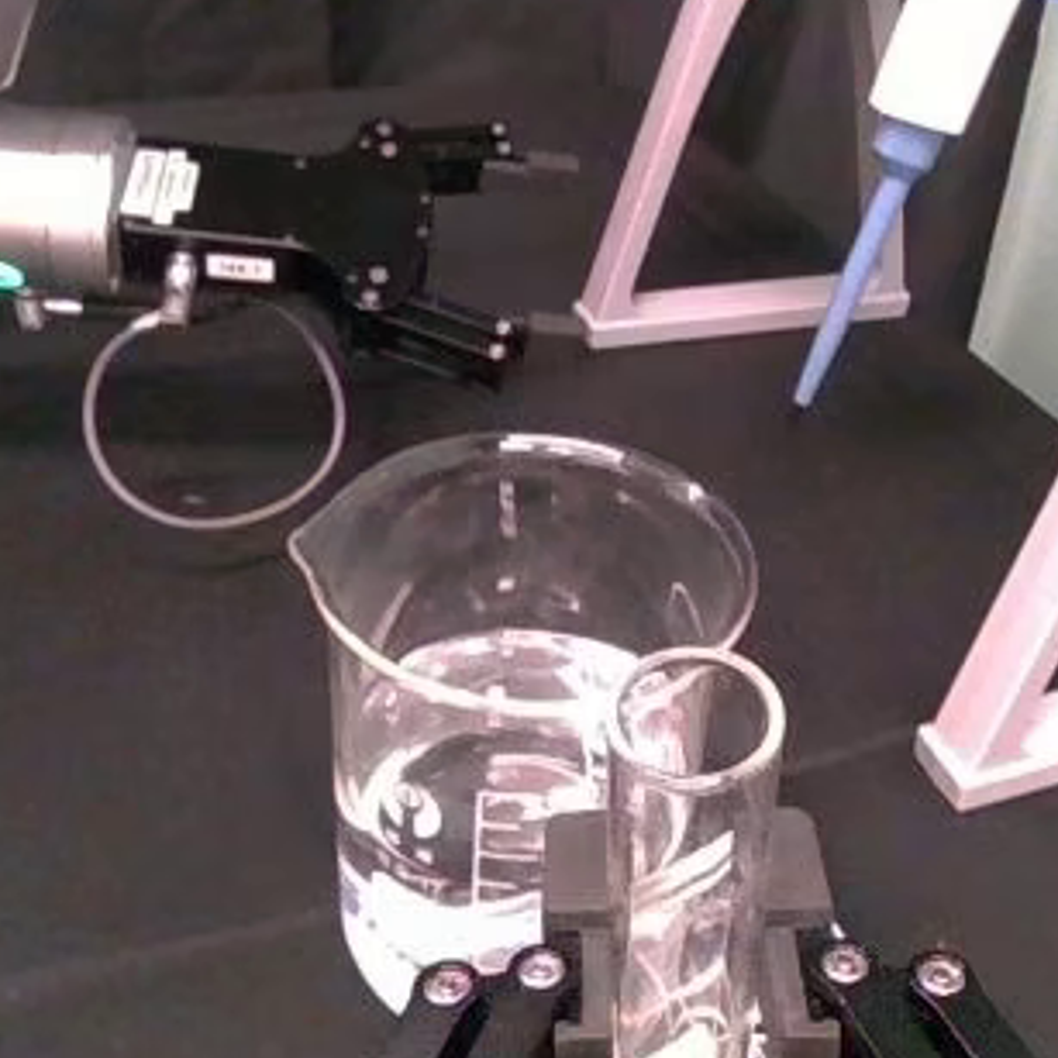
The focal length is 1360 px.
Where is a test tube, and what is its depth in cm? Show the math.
Location: (673, 883)
Edges: (611, 889), (763, 889)
Size in pixels = 763 - 611 = 152 px
Actual size ≈ 1.6 cm
Depth = focal length * actual size / size in pixels = 1360 * 1.6 / 152 = 14.3 cm
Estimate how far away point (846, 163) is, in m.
1.000
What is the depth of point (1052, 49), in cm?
92.1
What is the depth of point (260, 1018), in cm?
32.3
